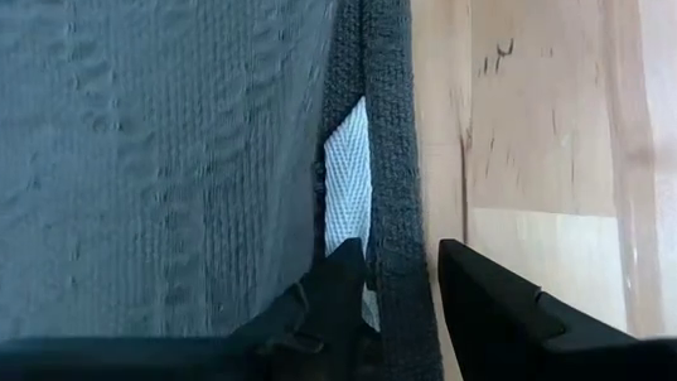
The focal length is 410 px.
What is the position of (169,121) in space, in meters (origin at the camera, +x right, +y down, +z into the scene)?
(-0.046, -0.019, 0.115)

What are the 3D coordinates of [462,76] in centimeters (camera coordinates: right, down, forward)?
(3.9, -3.6, 12.6)

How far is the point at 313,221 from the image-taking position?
0.363ft

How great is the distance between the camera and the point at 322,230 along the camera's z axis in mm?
110

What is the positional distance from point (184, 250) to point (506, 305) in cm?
7.9

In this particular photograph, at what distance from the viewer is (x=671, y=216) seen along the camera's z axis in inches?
4.49

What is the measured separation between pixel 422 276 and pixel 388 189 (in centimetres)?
2.5

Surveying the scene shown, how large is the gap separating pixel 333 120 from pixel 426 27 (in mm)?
46

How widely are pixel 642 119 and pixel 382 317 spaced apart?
0.103 metres

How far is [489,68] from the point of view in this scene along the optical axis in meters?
0.127

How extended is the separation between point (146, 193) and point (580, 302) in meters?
0.121

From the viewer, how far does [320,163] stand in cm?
11.5

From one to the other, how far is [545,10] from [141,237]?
142 millimetres

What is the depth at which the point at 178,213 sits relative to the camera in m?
0.109

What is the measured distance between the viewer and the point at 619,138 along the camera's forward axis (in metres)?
0.120

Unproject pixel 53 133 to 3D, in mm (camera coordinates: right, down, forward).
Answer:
(-76, -15, 114)

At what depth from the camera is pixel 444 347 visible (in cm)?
10.5

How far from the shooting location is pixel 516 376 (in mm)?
63
